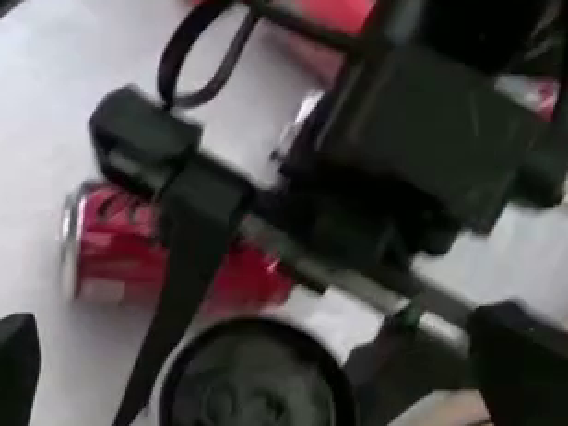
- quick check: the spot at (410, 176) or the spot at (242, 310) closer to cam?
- The spot at (410, 176)
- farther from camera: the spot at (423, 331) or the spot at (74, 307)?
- The spot at (74, 307)
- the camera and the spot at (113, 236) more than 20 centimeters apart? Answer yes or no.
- Yes
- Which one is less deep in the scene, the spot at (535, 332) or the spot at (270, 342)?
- The spot at (535, 332)
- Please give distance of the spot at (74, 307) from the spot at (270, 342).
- Approximately 18.2 centimeters
